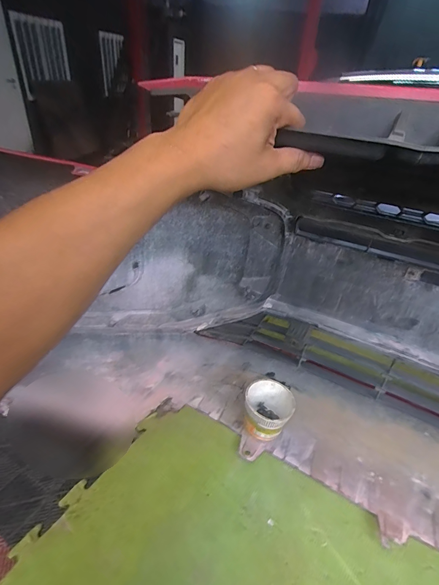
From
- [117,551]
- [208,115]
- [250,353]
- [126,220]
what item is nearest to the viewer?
[126,220]

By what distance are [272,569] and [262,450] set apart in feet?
0.553

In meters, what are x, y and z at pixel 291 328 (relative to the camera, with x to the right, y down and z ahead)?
(0.140, 0.070, 0.627)

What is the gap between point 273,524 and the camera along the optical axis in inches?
20.44

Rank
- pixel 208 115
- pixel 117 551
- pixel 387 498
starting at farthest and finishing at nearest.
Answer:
1. pixel 387 498
2. pixel 117 551
3. pixel 208 115

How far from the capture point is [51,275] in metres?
0.212

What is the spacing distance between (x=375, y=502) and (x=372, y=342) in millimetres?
269

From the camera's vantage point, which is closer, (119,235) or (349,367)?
(119,235)

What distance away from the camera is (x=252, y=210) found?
0.613m

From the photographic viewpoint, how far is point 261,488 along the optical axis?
556 millimetres

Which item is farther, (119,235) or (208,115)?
(208,115)

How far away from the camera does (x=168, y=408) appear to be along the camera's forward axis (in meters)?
0.653

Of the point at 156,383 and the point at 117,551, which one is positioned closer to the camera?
the point at 117,551

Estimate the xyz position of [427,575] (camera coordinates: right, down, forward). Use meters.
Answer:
(0.308, 0.420, 0.473)

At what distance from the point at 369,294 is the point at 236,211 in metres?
0.302

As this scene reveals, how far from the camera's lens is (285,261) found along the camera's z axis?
655mm

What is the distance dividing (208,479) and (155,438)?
118 millimetres

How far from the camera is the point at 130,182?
0.787 feet

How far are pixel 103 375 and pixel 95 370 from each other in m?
0.025

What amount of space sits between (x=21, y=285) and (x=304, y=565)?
0.561 metres

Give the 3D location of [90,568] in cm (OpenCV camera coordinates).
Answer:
(-18.8, 40.2, 46.5)

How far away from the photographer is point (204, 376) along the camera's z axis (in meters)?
0.745

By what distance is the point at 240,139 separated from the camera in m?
0.263
